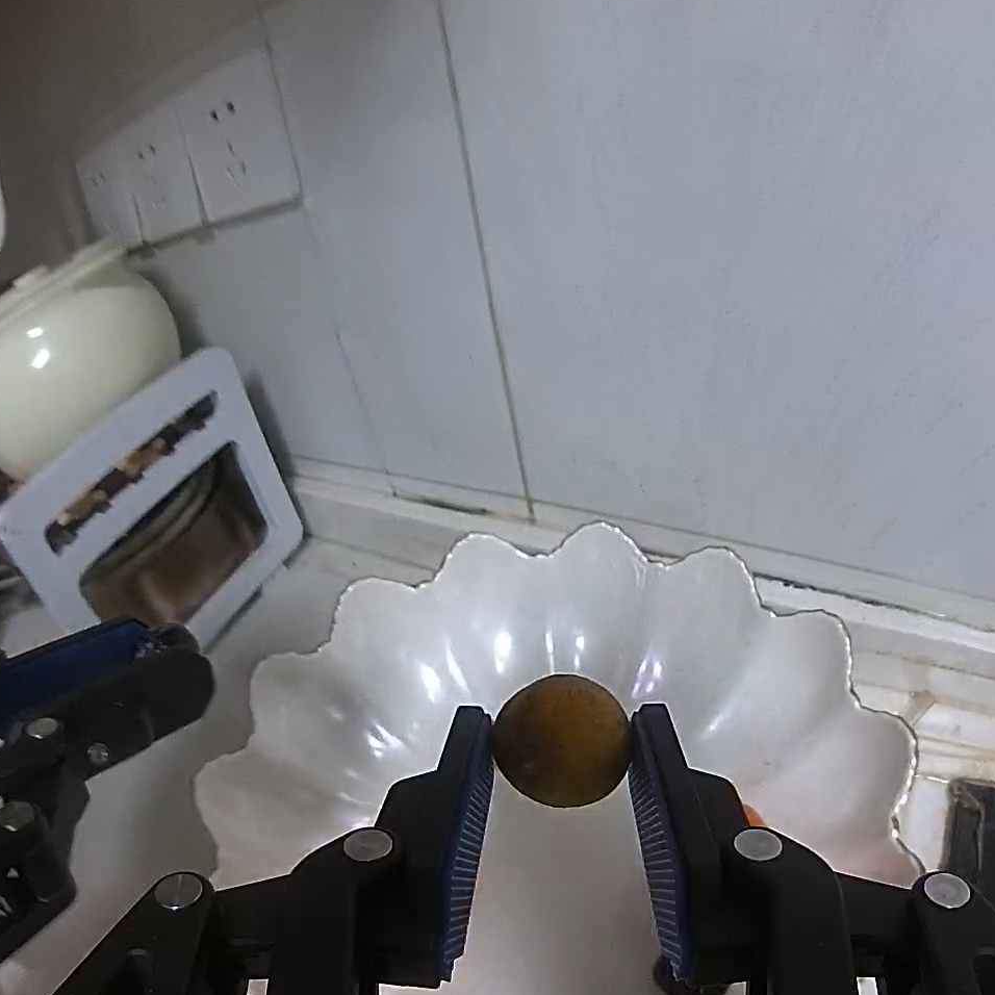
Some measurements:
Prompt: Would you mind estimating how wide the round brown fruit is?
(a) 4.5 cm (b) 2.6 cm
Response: (b) 2.6 cm

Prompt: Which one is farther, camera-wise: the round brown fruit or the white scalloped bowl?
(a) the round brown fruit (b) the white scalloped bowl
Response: (b) the white scalloped bowl

